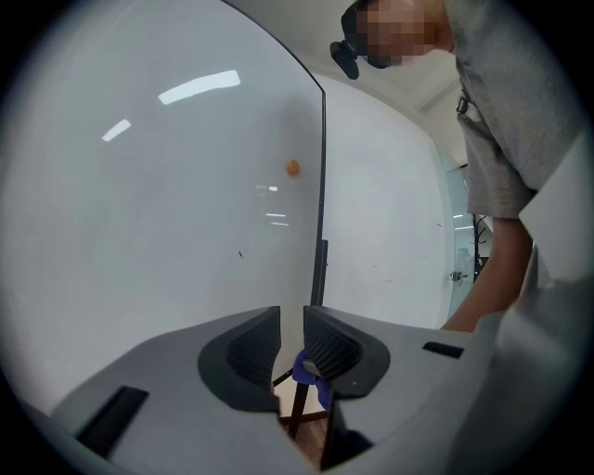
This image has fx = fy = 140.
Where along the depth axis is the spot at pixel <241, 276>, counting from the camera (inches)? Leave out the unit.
7
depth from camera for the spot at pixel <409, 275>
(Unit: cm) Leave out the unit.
71
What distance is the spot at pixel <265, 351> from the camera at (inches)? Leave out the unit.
3
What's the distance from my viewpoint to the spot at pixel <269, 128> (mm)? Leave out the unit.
215
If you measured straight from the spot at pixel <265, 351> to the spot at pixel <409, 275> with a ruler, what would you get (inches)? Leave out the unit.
38
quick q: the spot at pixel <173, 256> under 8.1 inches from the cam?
yes
